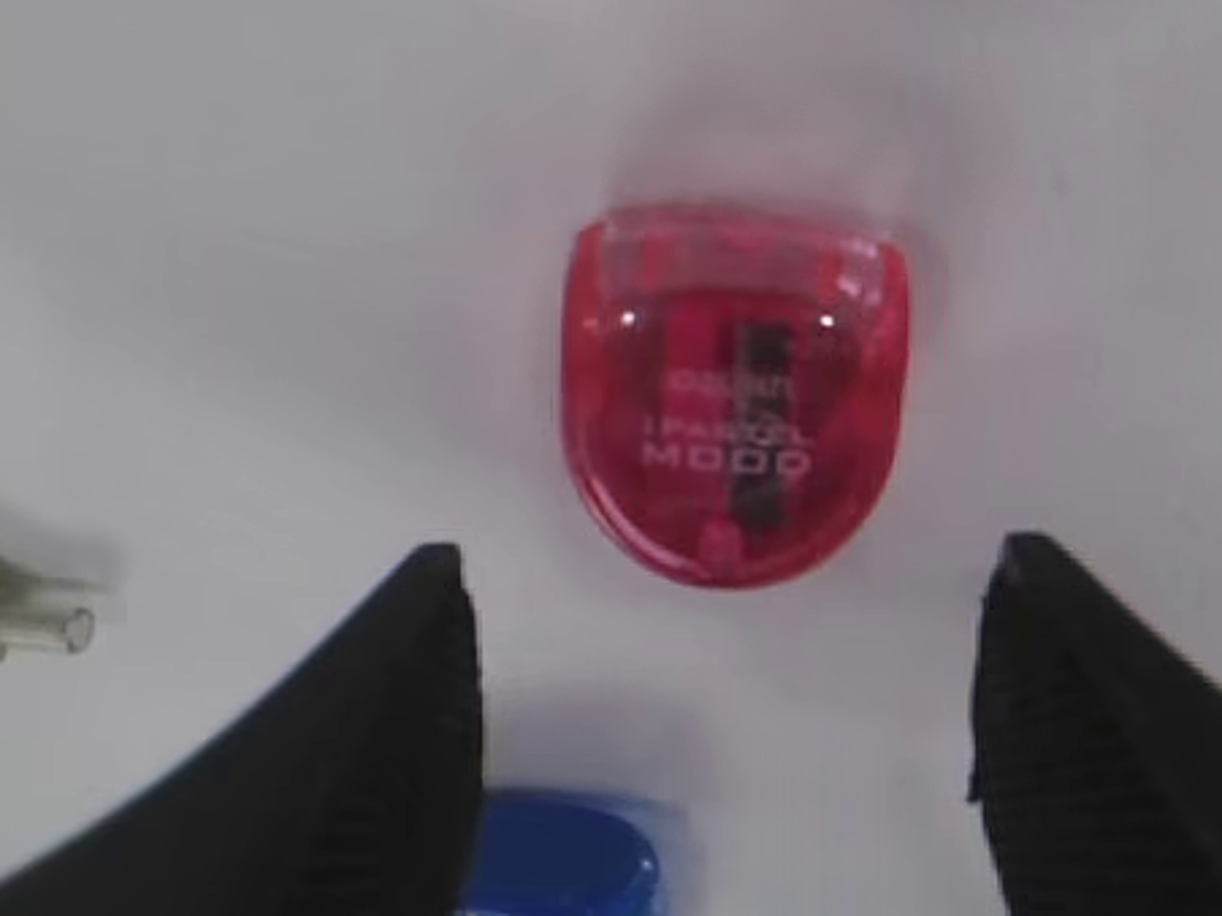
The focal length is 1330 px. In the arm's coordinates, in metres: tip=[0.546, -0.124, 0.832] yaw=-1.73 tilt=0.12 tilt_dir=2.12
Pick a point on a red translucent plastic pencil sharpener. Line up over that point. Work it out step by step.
Red translucent plastic pencil sharpener: pixel (735, 394)
Spot straight below the gripper: (732, 449)
Offset right in the image ≈ 0.000 m
Offset up in the image ≈ 0.006 m
Image right, in the arm's axes = (cos(yaw), sin(yaw)) = (cos(-1.73), sin(-1.73)) = (-0.159, -0.987)
Image up, in the arm's axes = (-sin(yaw), cos(yaw)) = (0.987, -0.159)
Move = offset right × image right + offset up × image up = 0.000 × (-0.159, -0.987) + 0.006 × (0.987, -0.159) = (0.006, -0.001) m
Target = tip + move = (0.546, -0.124) + (0.006, -0.001) = (0.552, -0.125) m
Length of the move = √(0.006² + (-0.001)²) = 0.006 m
Lined up already (within 0.02 m)? 0.006 < 0.02, so yes
